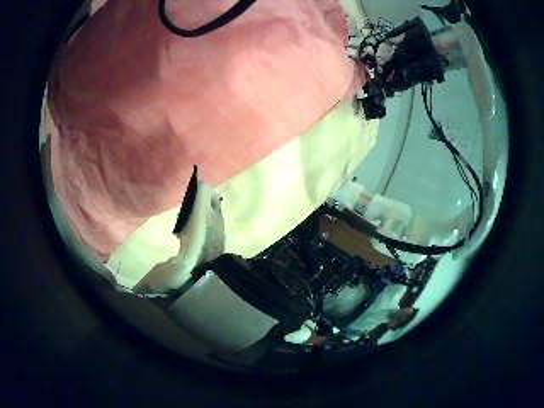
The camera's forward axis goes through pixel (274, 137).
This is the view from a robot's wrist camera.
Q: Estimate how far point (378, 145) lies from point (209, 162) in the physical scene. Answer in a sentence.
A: Going straight from point (209, 162) to point (378, 145) covers 129.3 cm.
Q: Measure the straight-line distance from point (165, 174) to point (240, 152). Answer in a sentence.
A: A straight line from point (165, 174) to point (240, 152) would be 7.7 cm long.
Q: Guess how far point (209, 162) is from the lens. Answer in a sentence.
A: From the look of it, point (209, 162) is 11.4 cm from the camera.
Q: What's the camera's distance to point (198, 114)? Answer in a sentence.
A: The distance between the lens and point (198, 114) is 9.9 cm.
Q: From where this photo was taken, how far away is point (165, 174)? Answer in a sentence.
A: From the viewpoint of this photo, point (165, 174) is 9.0 cm away.
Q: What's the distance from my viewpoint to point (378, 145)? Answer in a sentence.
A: In camera coordinates, point (378, 145) has a depth of 94.5 cm.
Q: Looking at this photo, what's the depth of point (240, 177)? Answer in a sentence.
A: From the lens, point (240, 177) is about 16.3 cm away.
